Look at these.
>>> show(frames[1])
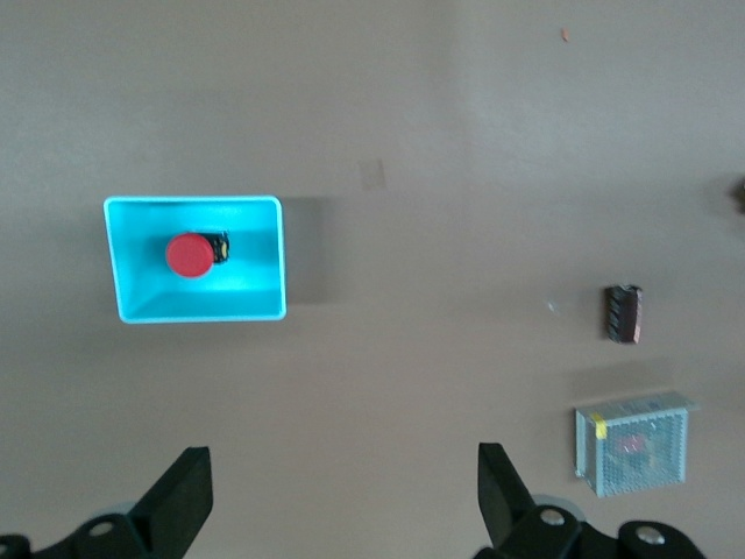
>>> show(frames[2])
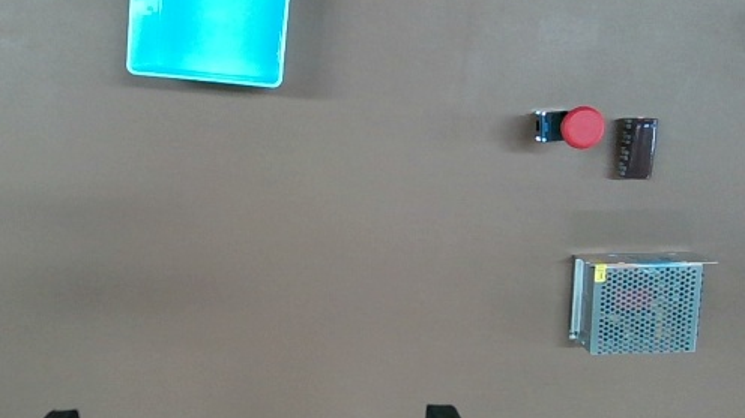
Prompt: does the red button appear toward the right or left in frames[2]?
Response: right

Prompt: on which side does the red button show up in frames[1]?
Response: left

